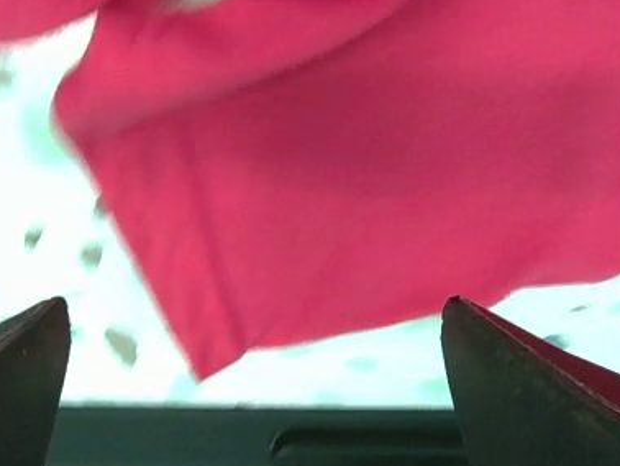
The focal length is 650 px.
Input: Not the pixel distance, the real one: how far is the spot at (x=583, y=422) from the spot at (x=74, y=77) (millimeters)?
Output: 159
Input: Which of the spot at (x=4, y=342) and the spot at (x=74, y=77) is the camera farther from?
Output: spot at (x=74, y=77)
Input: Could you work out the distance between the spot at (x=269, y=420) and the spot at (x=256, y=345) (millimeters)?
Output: 42
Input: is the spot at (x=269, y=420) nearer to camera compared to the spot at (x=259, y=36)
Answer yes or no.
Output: no
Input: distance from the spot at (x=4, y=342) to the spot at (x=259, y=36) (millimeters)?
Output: 108
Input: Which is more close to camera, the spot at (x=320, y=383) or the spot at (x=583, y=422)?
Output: spot at (x=583, y=422)
